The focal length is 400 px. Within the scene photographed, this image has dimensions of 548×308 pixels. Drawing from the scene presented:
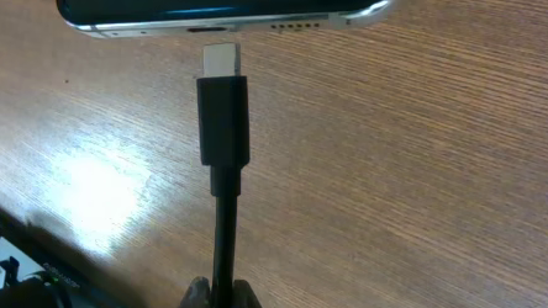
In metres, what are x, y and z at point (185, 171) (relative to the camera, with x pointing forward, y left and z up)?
(0.304, 0.069, -0.014)

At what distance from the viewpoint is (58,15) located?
0.350 metres

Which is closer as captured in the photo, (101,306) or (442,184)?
(442,184)

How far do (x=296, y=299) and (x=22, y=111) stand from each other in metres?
0.319

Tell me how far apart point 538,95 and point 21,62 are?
42.0cm

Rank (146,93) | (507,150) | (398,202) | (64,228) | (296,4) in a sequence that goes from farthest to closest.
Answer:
1. (64,228)
2. (146,93)
3. (398,202)
4. (507,150)
5. (296,4)

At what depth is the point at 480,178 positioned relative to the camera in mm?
230

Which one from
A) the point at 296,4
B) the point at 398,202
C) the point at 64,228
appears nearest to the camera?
the point at 296,4

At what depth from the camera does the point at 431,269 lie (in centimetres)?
24.2

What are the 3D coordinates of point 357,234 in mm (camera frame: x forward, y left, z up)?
(257, -51, -50)

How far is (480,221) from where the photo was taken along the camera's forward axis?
0.231 meters

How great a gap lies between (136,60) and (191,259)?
0.545 feet

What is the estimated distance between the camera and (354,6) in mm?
65

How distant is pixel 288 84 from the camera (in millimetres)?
269

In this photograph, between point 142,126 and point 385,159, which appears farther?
point 142,126

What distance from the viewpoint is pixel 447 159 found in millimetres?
236

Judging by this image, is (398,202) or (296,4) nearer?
(296,4)

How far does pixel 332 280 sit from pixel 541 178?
12.8 cm

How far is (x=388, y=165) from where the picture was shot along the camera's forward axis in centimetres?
24.8

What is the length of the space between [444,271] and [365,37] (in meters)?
0.144

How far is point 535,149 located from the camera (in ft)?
0.724

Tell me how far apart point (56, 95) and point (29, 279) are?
16.8 centimetres

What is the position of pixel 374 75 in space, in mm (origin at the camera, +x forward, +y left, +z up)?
(248, -59, 47)
